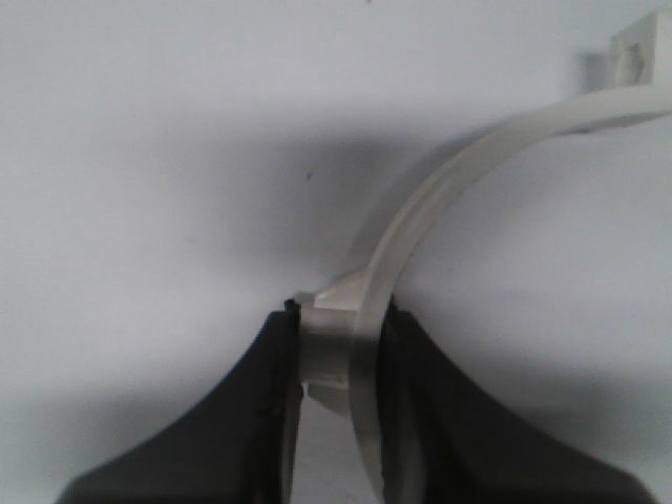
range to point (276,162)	12.9 cm.
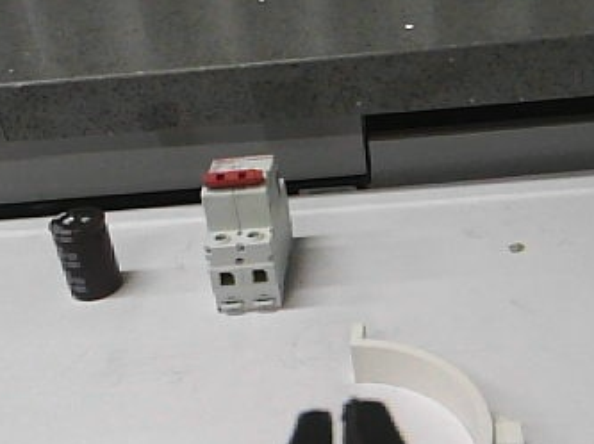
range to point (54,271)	53.9 cm.
